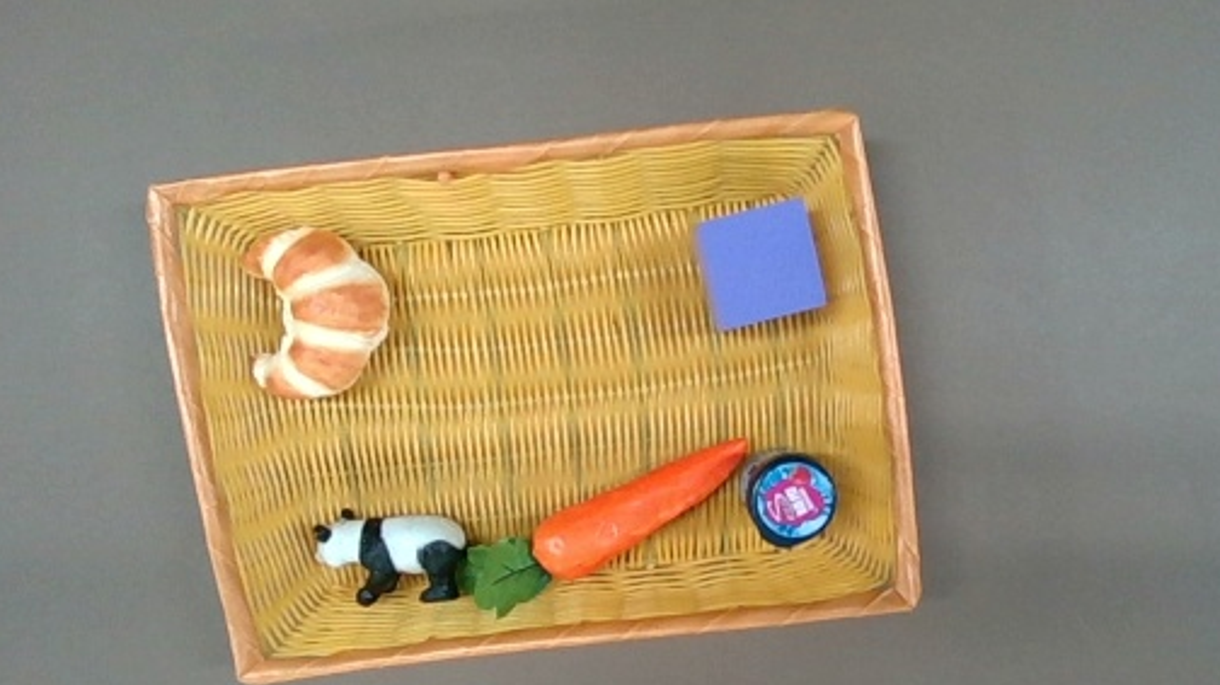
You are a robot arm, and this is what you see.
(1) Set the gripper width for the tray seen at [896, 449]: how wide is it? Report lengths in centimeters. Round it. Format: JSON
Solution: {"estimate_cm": 28}
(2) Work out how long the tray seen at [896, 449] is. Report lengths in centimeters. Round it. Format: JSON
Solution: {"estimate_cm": 40}
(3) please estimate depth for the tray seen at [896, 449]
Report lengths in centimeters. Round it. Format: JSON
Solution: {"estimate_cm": 52}
